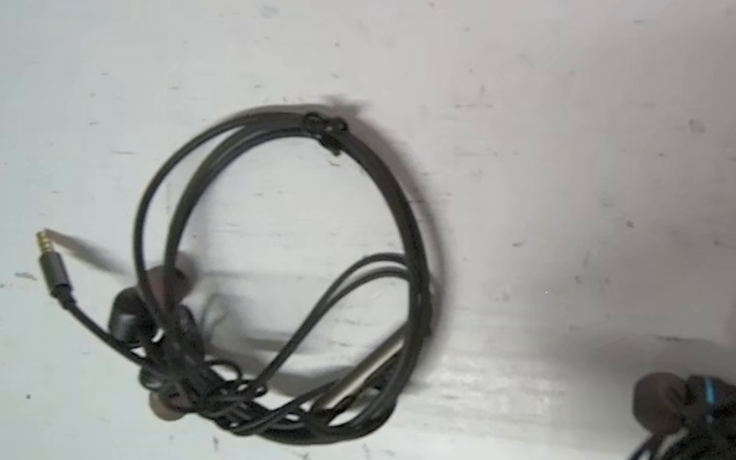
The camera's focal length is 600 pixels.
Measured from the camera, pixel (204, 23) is 0.172 m away.
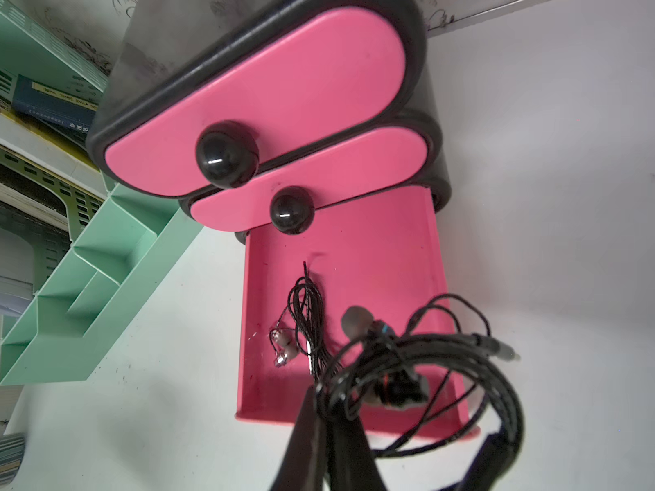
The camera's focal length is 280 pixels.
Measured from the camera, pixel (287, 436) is 0.238 m away.
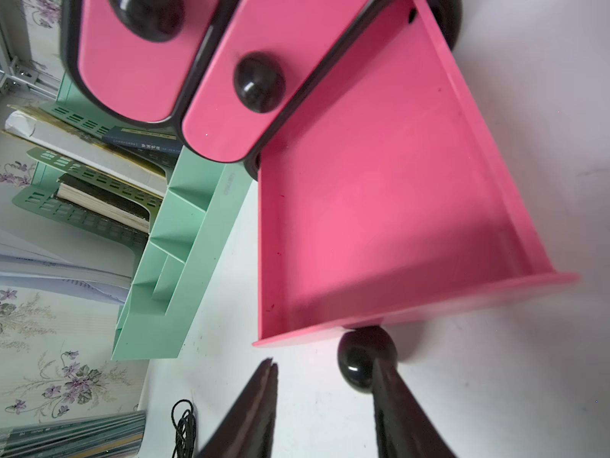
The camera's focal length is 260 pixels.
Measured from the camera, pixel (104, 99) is 0.177 m away.
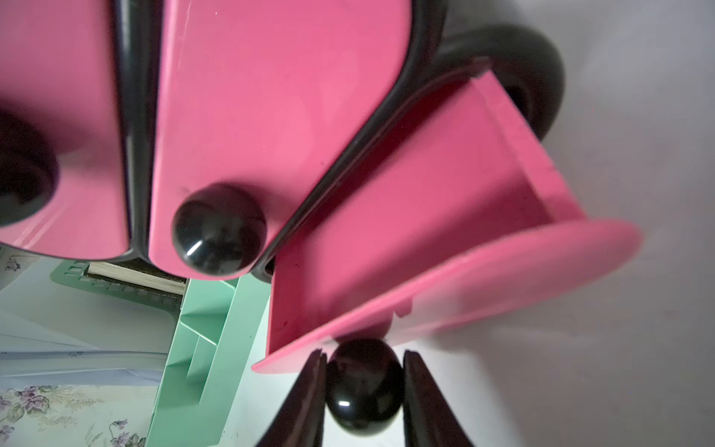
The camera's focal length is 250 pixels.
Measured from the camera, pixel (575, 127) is 0.089 m away.
